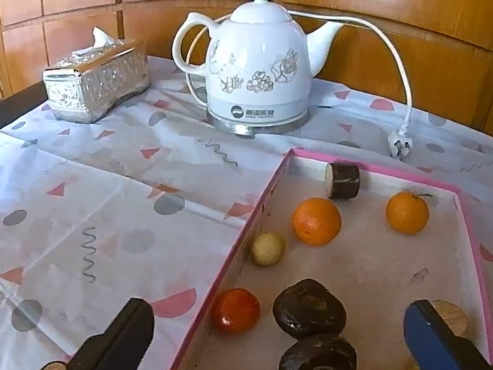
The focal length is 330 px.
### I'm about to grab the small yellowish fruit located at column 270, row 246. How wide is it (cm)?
Around 2.5 cm

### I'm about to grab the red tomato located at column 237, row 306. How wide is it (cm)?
Around 3.0 cm

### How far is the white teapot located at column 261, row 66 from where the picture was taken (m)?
Around 0.377 m

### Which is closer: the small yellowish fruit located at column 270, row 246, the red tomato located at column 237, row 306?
The red tomato

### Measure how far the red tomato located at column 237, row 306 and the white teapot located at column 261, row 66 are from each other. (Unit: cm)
Around 29.5 cm

